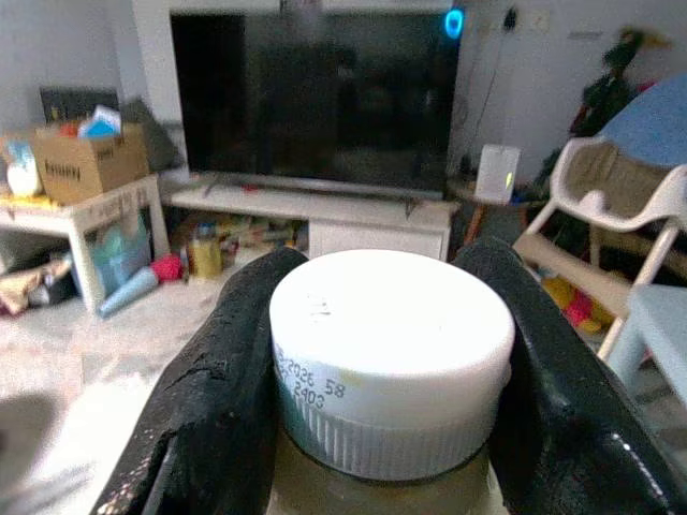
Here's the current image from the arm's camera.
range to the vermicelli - Vermicelli not found.
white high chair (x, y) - x=618, y=210
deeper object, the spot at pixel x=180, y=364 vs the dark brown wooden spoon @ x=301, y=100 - Can't see any dark brown wooden spoon.
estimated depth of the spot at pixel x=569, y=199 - 46 in.
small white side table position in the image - x=75, y=231
